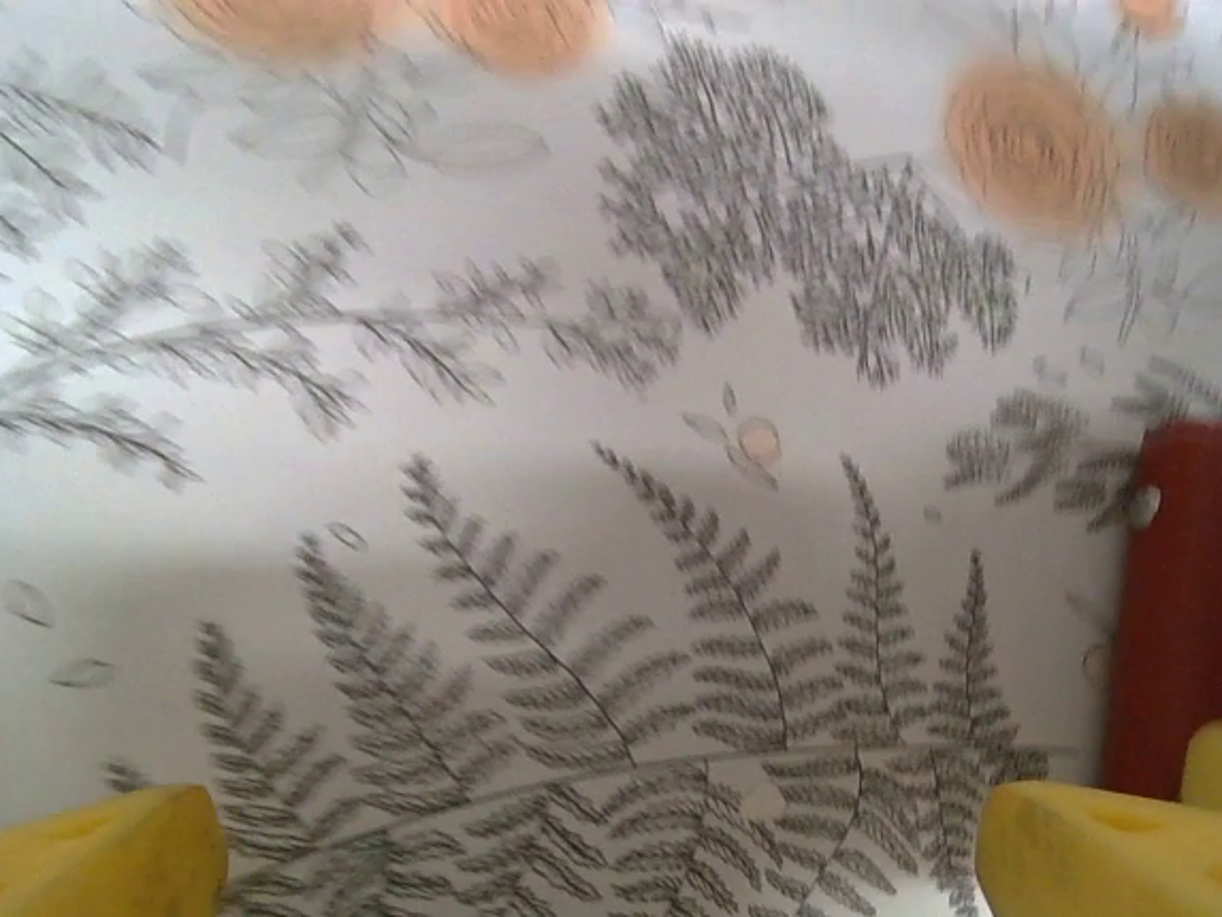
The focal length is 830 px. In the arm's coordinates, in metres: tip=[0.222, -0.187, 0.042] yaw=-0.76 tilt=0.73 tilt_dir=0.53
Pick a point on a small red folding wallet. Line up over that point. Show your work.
Small red folding wallet: at (1201, 638)
Where the gripper would land: (579, 795)
Gap right in the image: about 0.097 m
Gap up in the image: about 0.022 m
Image right, in the arm's axes = (cos(yaw), sin(yaw)) = (cos(-0.76), sin(-0.76)) = (0.725, -0.689)
Image up, in the arm's axes = (-sin(yaw), cos(yaw)) = (0.689, 0.725)
Move = gap right * image right + gap up * image up = 0.097 * (0.725, -0.689) + 0.022 * (0.689, 0.725) = (0.085, -0.051) m
Target = tip + move = (0.222, -0.187) + (0.085, -0.051) = (0.307, -0.238) m
Distance to move = sqrt(0.085^2 + (-0.051)^2) = 0.099 m
Lined up before moving (within 0.02 m)? 0.099 >= 0.02, so no
